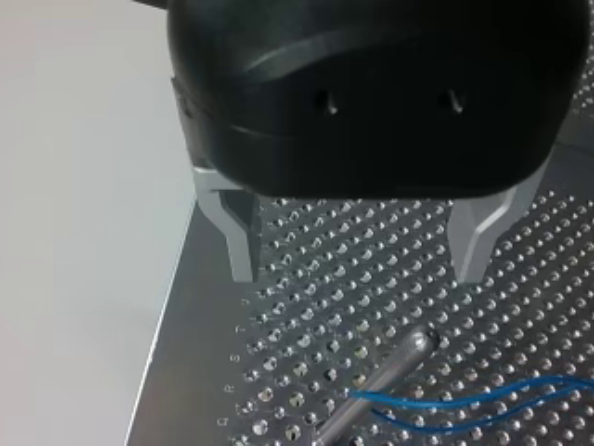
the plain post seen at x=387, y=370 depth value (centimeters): 23.8
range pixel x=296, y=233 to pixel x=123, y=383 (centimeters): 16.0
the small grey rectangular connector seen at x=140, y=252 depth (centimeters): Not in the image
